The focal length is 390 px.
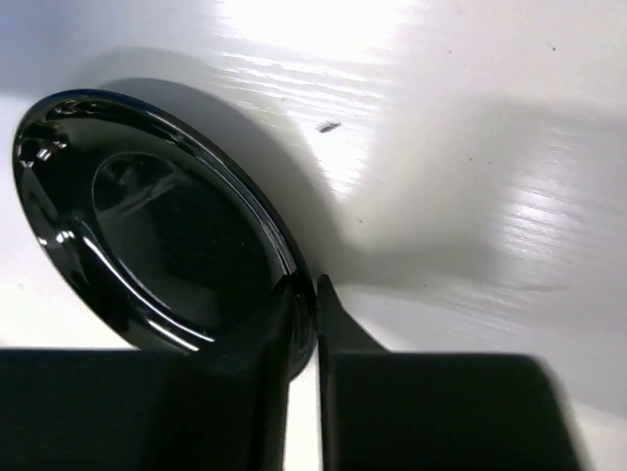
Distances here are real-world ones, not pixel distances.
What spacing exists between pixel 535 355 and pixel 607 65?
0.09 metres

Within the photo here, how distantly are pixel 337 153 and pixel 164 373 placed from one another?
9.5cm

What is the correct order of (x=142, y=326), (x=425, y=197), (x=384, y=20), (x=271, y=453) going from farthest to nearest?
(x=142, y=326) > (x=425, y=197) > (x=384, y=20) > (x=271, y=453)

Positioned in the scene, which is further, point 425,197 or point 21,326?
point 21,326

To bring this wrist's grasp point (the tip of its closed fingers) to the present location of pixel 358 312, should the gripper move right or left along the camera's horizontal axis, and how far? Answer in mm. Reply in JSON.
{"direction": "right", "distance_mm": 20}

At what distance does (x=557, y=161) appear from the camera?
0.314 feet

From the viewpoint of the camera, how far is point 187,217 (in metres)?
0.15

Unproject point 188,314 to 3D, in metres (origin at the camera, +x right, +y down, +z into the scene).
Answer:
(-0.064, 0.039, 0.183)

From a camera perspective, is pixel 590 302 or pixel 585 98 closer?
pixel 585 98

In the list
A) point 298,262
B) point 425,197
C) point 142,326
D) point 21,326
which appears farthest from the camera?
point 21,326

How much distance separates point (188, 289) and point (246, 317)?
0.03 meters

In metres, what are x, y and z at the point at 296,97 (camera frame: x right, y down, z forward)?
(-0.008, -0.040, 0.114)

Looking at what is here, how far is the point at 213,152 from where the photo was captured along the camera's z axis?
12.8cm

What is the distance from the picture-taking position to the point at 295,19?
10.2 centimetres

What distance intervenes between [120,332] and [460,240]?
17.4cm

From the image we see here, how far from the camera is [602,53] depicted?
0.266 ft

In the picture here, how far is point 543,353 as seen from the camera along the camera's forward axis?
0.424ft

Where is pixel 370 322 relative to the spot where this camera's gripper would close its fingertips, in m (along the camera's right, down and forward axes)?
(0.025, 0.017, 0.004)

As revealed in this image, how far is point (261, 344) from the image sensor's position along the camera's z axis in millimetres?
80

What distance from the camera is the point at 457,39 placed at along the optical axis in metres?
0.09

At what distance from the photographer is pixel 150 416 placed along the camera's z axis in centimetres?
3.1

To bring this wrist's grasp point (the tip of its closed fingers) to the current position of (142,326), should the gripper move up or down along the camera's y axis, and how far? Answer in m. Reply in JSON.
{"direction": "down", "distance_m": 0.028}

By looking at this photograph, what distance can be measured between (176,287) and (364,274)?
3.54 inches

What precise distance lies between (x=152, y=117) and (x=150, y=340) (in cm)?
11.9

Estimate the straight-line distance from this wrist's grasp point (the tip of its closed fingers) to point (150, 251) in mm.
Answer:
74

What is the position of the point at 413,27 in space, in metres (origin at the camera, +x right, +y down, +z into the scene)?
(0.022, -0.050, 0.092)

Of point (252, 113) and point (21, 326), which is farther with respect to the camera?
point (21, 326)
